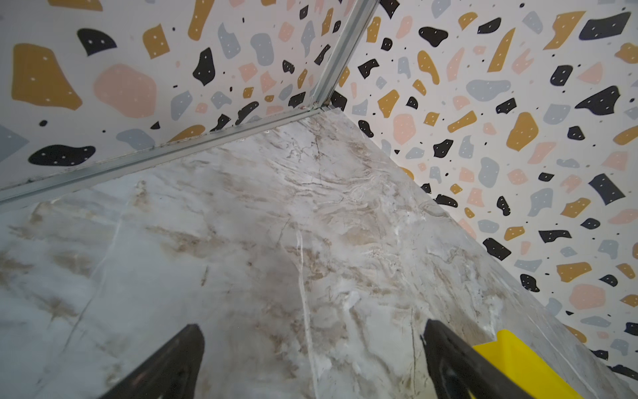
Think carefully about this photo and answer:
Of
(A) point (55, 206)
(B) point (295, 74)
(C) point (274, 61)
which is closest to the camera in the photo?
(A) point (55, 206)

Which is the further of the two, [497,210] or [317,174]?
[497,210]

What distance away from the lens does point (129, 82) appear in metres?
0.226

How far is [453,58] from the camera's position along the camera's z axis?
399 millimetres

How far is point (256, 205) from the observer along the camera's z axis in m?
0.267

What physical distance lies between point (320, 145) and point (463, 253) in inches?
13.06

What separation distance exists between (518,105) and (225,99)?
487 mm

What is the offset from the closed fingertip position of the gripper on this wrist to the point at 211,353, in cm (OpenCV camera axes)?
(-7.9, 5.4, 7.8)

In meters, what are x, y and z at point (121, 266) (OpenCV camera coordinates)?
(-0.153, 0.043, 0.176)

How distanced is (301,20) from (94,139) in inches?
12.28

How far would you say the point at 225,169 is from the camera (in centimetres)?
27.6

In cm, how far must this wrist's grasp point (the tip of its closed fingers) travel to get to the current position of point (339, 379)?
14.7

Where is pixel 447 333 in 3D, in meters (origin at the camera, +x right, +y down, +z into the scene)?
(0.049, 0.043, 0.082)

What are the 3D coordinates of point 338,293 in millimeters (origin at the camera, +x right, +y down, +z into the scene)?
(26, 91, 252)

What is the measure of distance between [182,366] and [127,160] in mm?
268

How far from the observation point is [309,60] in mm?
421

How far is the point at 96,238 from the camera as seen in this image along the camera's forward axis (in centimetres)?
17.9

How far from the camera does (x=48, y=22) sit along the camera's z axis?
16.3 cm

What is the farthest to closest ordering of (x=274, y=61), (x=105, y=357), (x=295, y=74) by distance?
(x=295, y=74)
(x=274, y=61)
(x=105, y=357)

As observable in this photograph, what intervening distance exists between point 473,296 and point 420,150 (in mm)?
286

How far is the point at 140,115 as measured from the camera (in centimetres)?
25.5

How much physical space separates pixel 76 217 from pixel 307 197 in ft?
0.745

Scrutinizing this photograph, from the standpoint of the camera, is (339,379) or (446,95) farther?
(446,95)

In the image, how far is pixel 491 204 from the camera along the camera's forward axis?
47.0 cm

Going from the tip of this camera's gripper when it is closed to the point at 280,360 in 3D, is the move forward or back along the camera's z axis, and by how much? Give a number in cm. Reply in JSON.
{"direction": "forward", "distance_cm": 9.7}

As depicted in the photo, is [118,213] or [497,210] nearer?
[118,213]

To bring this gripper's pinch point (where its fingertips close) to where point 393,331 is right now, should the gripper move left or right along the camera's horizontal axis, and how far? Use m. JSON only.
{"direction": "right", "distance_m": 0.092}
